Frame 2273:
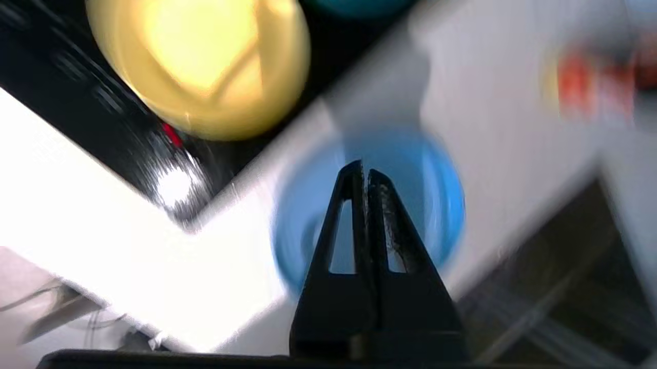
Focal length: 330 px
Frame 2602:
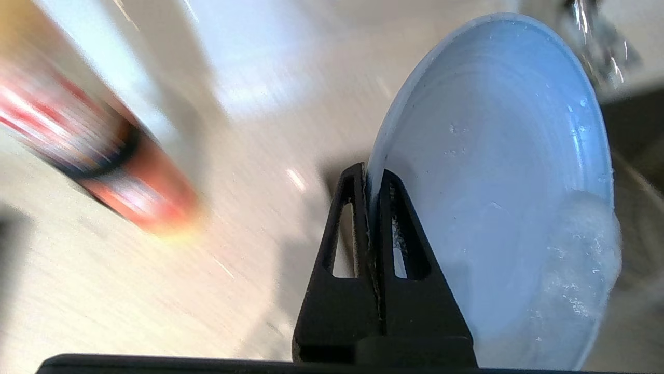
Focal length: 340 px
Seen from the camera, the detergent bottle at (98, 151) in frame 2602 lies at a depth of 0.195 metres.
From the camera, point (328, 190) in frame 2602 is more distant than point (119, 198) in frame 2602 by 0.093 metres.
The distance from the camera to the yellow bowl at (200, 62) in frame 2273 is 0.213 metres.
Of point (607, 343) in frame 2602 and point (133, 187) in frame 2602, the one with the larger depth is point (607, 343) in frame 2602.
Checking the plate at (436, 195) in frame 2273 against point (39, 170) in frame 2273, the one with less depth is point (39, 170) in frame 2273.
